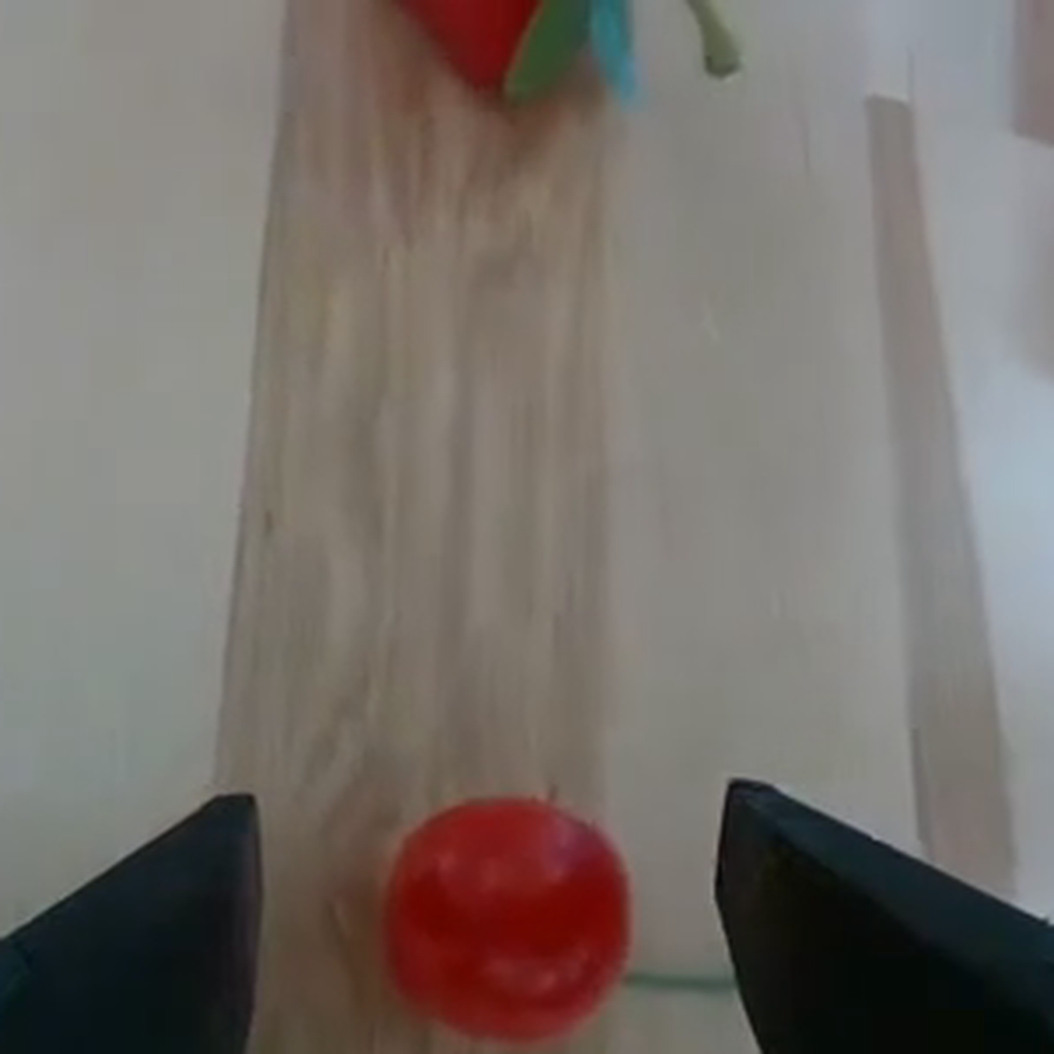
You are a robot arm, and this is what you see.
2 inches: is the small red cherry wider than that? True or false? False
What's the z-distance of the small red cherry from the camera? Around 4.3 inches
